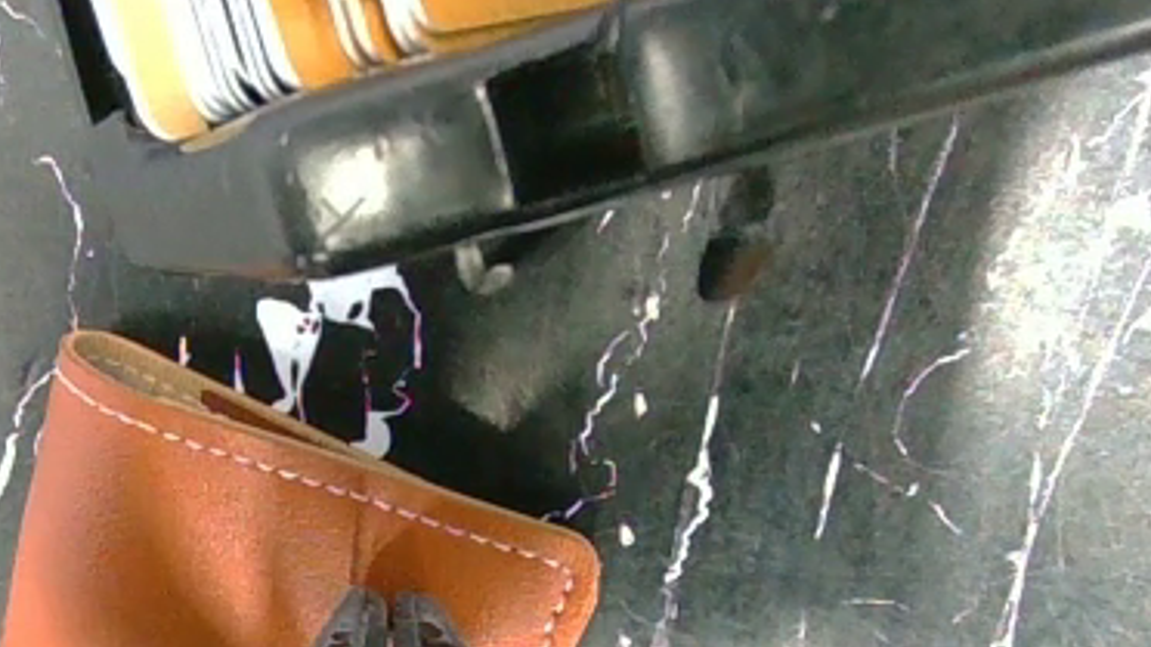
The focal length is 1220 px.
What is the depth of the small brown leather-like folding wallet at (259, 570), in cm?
16.5
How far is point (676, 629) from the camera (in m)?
0.15
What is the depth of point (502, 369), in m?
0.15
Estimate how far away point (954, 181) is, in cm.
12.7
